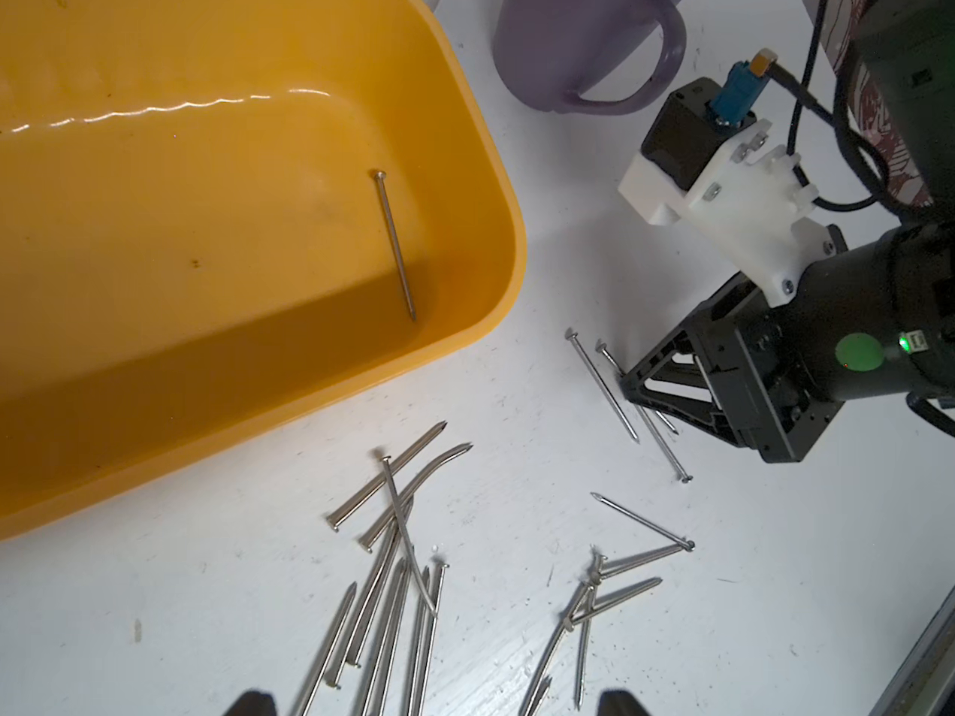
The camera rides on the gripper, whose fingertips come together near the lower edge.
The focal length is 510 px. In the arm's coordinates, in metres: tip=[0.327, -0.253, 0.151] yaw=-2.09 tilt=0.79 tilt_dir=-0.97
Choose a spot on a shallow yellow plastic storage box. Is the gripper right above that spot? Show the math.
Shallow yellow plastic storage box: at (62, 264)
Where the gripper would land: (314, 621)
Offset right in the image ≈ -0.106 m
Offset up in the image ≈ 0.132 m
Image right, in the arm's axes = (cos(yaw), sin(yaw)) = (cos(-2.09), sin(-2.09)) = (-0.496, -0.868)
Image up, in the arm's axes = (-sin(yaw), cos(yaw)) = (0.868, -0.496)
Move = offset right * image right + offset up * image up = -0.106 * (-0.496, -0.868) + 0.132 * (0.868, -0.496) = (0.167, 0.027) m
Target = tip + move = (0.327, -0.253) + (0.167, 0.027) = (0.494, -0.226) m
Distance to move = sqrt(0.167^2 + 0.027^2) = 0.169 m
Lined up (within 0.02 m)? 0.169 >= 0.02, so no
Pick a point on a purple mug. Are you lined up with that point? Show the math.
Purple mug: at (568, 30)
Where the gripper would land: (314, 621)
Offset right in the image ≈ 0.105 m
Offset up in the image ≈ 0.274 m
Image right, in the arm's axes = (cos(yaw), sin(yaw)) = (cos(-2.09), sin(-2.09)) = (-0.496, -0.868)
Image up, in the arm's axes = (-sin(yaw), cos(yaw)) = (0.868, -0.496)
Move = offset right * image right + offset up * image up = 0.105 * (-0.496, -0.868) + 0.274 * (0.868, -0.496) = (0.186, -0.227) m
Target = tip + move = (0.327, -0.253) + (0.186, -0.227) = (0.513, -0.480) m
Distance to move = sqrt(0.186^2 + (-0.227)^2) = 0.293 m
Lined up (within 0.02 m)? 0.293 >= 0.02, so no
